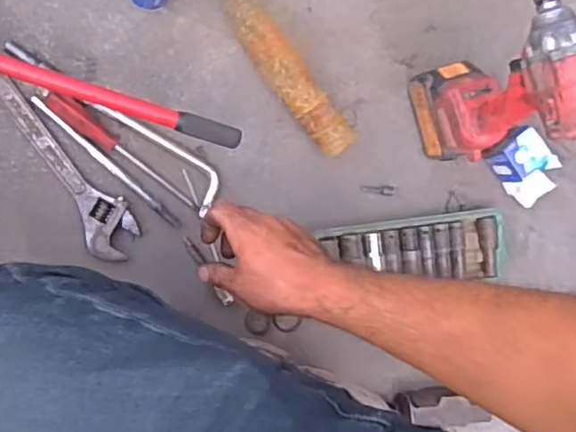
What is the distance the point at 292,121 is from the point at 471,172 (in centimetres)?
26.1

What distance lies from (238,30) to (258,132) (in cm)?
12.9

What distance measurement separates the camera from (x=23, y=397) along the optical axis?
0.381 meters

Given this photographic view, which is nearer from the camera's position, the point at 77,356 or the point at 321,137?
the point at 77,356

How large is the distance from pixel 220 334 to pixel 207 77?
1.362ft

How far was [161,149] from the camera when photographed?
2.518 ft

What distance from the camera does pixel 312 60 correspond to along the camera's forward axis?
820 millimetres

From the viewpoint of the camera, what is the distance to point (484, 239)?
889 mm

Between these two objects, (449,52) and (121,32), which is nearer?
(121,32)

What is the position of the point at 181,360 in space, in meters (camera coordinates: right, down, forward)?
(-0.071, 0.096, 0.411)

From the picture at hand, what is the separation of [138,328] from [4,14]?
482mm

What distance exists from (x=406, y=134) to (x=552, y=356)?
51.4cm

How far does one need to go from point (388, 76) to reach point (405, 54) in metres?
0.040

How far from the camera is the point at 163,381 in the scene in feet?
1.295

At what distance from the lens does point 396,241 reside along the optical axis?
84.2 centimetres

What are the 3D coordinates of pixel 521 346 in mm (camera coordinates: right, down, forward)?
(135, 77, 397)

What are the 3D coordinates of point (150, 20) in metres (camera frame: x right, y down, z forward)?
(-0.170, -0.242, 0.750)

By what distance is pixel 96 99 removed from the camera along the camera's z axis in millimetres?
625

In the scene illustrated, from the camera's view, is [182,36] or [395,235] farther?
[395,235]

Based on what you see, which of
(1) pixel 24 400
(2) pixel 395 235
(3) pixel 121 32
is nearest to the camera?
(1) pixel 24 400

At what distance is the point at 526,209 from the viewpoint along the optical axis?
91.6 centimetres

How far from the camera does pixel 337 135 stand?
78.5 cm

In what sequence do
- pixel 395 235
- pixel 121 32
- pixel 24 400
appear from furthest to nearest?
pixel 395 235, pixel 121 32, pixel 24 400
